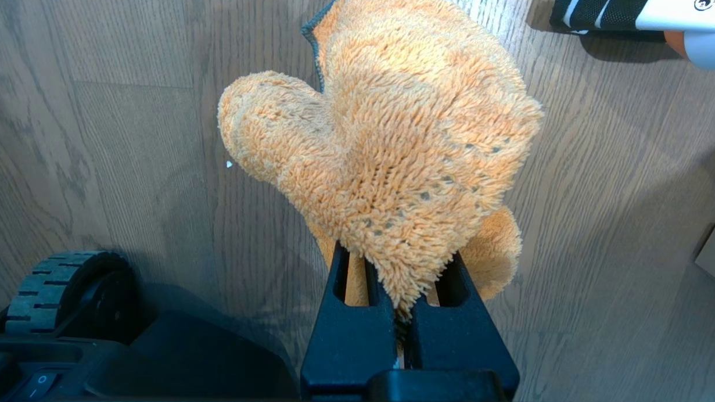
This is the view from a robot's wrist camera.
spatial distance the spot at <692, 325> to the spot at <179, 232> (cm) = 67.4
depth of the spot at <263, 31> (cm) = 36.1
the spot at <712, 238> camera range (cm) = 43.0
